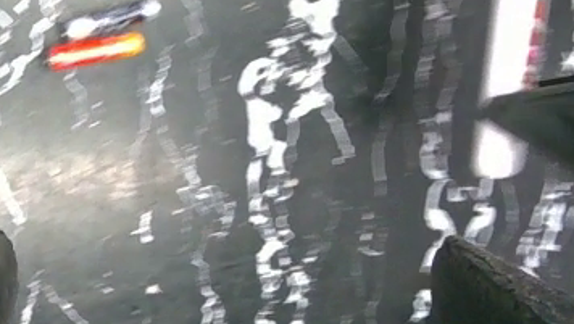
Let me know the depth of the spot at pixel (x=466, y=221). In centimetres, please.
49.8 cm
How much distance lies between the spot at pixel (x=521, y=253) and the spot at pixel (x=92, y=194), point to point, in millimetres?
351 mm
